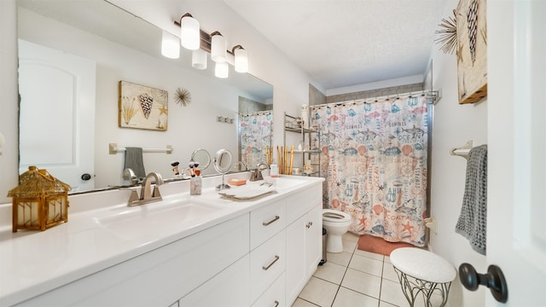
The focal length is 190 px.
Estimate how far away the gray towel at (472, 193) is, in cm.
63.3
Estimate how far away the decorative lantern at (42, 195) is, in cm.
67.0
